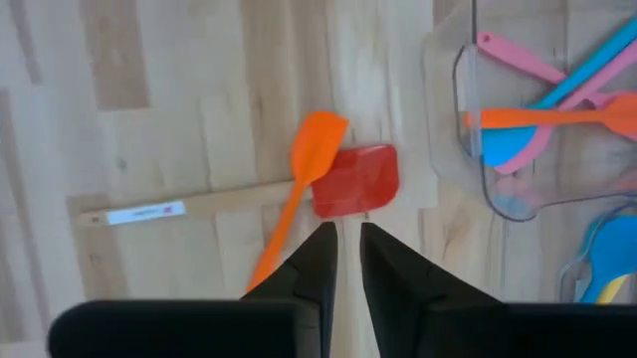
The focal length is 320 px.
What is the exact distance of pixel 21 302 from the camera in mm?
306

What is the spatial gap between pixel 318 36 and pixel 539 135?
0.754 ft

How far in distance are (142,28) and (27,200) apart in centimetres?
18.9

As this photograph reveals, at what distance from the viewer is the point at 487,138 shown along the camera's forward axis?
0.30 m

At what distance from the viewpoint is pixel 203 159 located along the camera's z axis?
298 mm

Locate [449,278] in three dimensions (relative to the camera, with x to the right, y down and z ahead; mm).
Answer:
(27, 20, 66)

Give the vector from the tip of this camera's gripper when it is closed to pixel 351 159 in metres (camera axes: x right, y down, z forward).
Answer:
(0.019, -0.039, 0.190)

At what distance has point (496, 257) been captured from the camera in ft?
1.10

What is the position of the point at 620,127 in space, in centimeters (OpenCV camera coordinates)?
(29.7, -5.3, 31.7)

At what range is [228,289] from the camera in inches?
12.58

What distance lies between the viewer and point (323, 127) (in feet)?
0.93

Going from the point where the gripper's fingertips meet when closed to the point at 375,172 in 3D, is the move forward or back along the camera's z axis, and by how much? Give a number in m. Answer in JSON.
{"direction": "forward", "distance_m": 0.196}

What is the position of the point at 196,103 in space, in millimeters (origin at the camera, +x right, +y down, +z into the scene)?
(-111, -70, 290)

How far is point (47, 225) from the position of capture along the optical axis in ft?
0.97

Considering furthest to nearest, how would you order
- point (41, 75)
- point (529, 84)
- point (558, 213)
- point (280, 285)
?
point (558, 213), point (529, 84), point (41, 75), point (280, 285)

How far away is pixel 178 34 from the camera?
0.918 ft

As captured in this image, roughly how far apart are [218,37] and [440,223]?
0.27 meters

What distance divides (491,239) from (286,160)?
0.23 metres

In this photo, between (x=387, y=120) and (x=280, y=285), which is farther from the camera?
(x=387, y=120)

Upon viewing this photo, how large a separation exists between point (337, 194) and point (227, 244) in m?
0.12

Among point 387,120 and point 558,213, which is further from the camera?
point 558,213

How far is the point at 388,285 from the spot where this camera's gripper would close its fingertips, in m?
0.04

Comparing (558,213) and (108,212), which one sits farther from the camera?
(558,213)

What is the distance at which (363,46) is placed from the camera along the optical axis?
0.29 m

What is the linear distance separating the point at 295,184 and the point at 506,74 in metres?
0.23

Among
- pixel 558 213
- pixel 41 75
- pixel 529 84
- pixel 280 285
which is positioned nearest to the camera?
pixel 280 285

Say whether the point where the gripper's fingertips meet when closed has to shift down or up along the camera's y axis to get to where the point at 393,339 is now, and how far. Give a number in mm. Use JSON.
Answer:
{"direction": "down", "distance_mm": 18}
